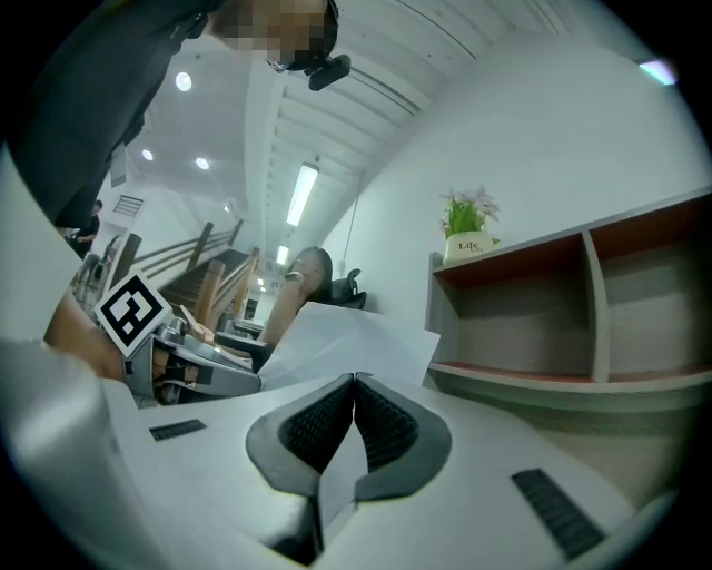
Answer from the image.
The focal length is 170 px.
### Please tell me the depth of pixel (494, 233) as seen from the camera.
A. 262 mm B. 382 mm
B

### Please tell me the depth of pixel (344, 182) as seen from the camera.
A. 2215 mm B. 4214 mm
A

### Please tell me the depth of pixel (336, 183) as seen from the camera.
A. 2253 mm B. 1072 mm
A

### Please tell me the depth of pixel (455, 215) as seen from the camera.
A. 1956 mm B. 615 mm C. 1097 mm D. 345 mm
D

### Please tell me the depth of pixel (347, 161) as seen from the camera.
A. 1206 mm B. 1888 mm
B

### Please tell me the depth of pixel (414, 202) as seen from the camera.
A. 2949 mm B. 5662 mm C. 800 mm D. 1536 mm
C

